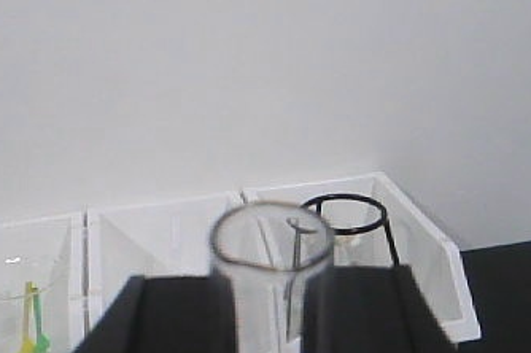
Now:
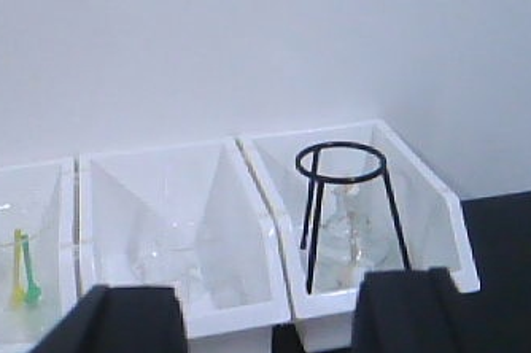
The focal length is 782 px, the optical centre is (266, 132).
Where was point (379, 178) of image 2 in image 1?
[380, 229]
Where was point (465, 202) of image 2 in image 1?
[464, 253]
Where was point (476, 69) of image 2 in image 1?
[472, 122]
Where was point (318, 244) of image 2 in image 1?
hidden
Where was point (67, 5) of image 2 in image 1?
[78, 65]
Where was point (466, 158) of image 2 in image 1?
[466, 209]
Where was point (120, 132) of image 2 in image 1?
[127, 186]
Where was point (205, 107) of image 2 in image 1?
[211, 161]
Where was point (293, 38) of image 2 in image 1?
[295, 94]
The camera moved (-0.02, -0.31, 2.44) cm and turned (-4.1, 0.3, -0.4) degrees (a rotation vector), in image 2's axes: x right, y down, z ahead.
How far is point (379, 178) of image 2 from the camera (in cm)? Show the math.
Match in image 1: (380, 229)
Lens distortion: small
Without the rotation = (380, 229) rotated by (4.1, -0.3, 0.4) degrees = (375, 173)
Shift in y = 173 - 178 = -5 px, too small to triangulate
Depth by eye ≈ 70.2 cm
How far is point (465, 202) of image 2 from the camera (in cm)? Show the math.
Match in image 1: (464, 253)
Lens distortion: small
Without the rotation = (464, 253) rotated by (4.1, -0.3, 0.4) degrees = (457, 197)
Shift in x = 457 - 465 = -8 px, too small to triangulate
Depth by eye ≈ 88.4 cm
